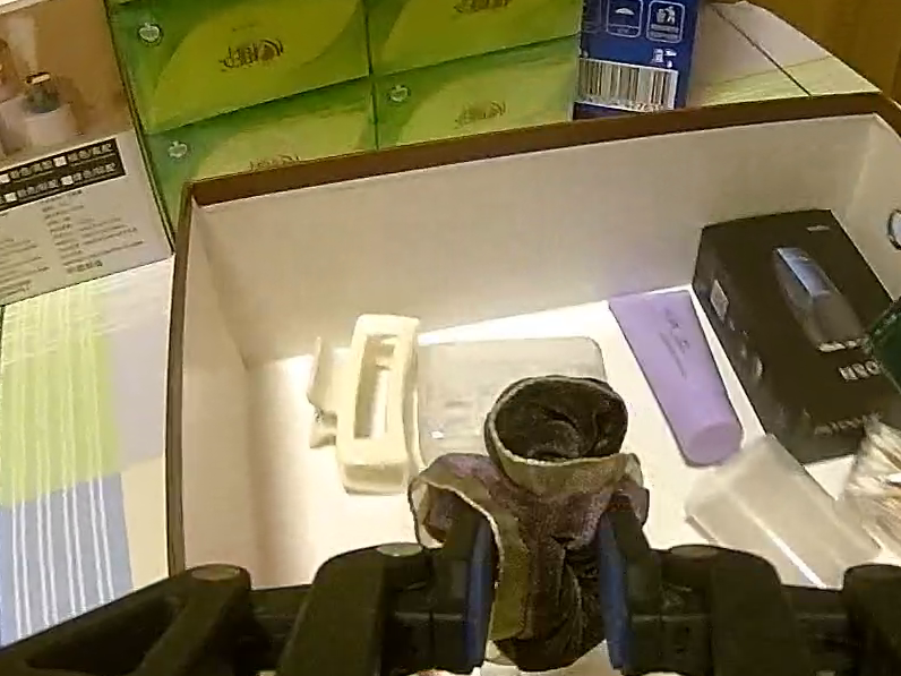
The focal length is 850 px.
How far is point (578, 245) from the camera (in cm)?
42.4
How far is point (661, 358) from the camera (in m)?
0.415
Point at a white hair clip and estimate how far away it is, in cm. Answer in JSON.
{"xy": [378, 399], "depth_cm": 38.3}
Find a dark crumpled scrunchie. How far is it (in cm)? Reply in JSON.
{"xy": [559, 472], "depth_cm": 12.4}
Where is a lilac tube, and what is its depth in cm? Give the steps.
Position in the image: (678, 376)
Opposite edges: (651, 388), (713, 356)
Span in pixels = sqrt((713 - 651)^2 + (388 - 356)^2) = 70 px
Real span ≈ 3.4 cm
Distance = focal length * real span / span in pixels = 850 * 3.4 / 70 = 41.3 cm
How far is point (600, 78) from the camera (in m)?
0.512
